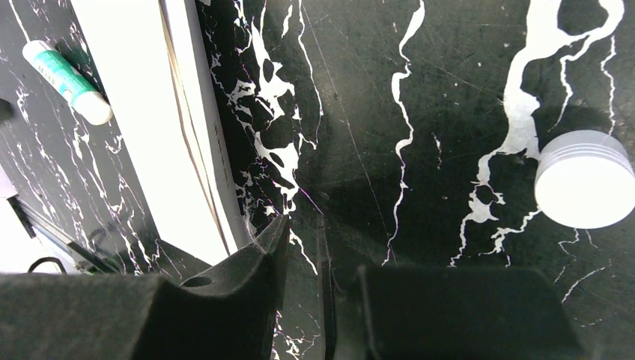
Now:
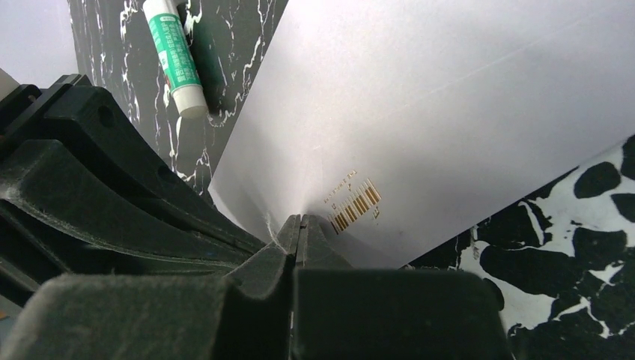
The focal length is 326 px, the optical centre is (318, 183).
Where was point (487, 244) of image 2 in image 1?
[259, 132]
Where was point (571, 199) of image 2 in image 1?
[267, 85]
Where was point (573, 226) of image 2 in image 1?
[276, 98]
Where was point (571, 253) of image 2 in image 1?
[283, 113]
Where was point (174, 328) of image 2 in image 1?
on the gripper
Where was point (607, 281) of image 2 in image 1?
[299, 118]
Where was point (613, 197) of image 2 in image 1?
[276, 74]
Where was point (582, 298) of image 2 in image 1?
[299, 134]
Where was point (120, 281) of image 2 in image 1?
on the gripper
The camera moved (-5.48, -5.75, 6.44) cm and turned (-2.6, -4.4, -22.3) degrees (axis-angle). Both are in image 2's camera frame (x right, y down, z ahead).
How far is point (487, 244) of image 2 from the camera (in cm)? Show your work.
Same point in image 1: (259, 132)
Lens distortion: small
Corrected for the turn = (259, 132) rotated by (2.6, 4.4, 22.3) degrees = (310, 104)
Parallax in x = 310 - 487 = -177 px
Pixels from centre = 310 - 318 = -8 px
Depth = (focal length · move right - pixels from centre · move ahead) / parallax = (326 · (-5.48) - (-8) · 6.44) / (-177) = (-1786.48 - (-51.52)) / (-177) = -1734.96 / (-177) = 9.8 cm
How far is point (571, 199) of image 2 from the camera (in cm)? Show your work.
Same point in image 1: (267, 85)
Lens distortion: small
Corrected for the turn = (267, 85) rotated by (2.6, 4.4, 22.3) degrees = (335, 62)
Parallax in x = 335 - 571 = -236 px
Pixels from centre = 335 - 318 = 17 px
Depth = (focal length · move right - pixels from centre · move ahead) / parallax = (326 · (-5.48) - 17 · 6.44) / (-236) = (-1786.48 - 109.48) / (-236) = -1895.96 / (-236) = 8.0 cm
